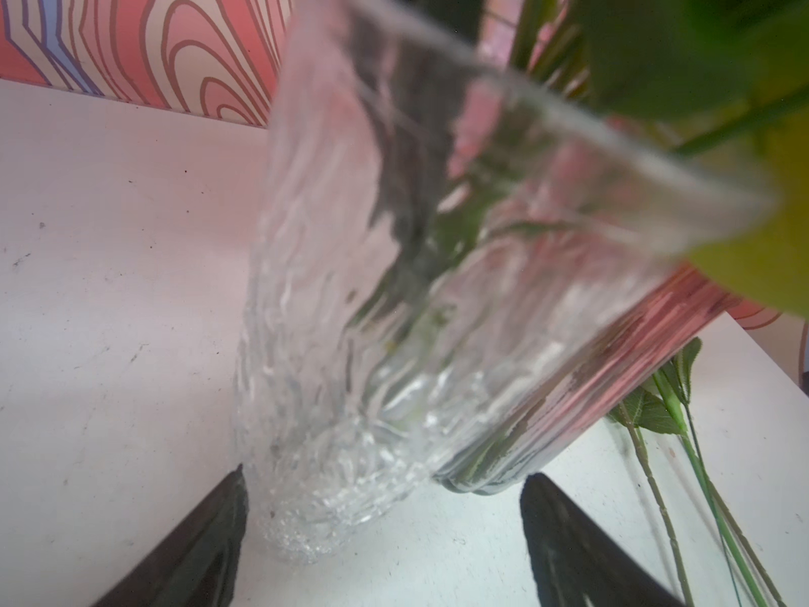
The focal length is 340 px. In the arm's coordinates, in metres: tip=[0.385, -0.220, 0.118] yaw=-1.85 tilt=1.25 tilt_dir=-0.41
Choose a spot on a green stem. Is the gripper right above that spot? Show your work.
Green stem: at (641, 445)
Going straight down, the gripper lands at: (308, 554)
Error right in the picture ≈ 0.256 m
Error up in the picture ≈ 0.077 m
Picture right, in the arm's axes = (cos(yaw), sin(yaw)) = (cos(-1.85), sin(-1.85)) = (-0.276, -0.961)
Picture up, in the arm's axes = (-sin(yaw), cos(yaw)) = (0.961, -0.276)
Move = error right × picture right + error up × picture up = 0.256 × (-0.276, -0.961) + 0.077 × (0.961, -0.276) = (0.003, -0.267) m
Goal = tip + move = (0.385, -0.220) + (0.003, -0.267) = (0.388, -0.487) m
Distance to move = √(0.003² + (-0.267)²) = 0.267 m
Lined up (within 0.02 m)? 0.267 ≥ 0.02, so no
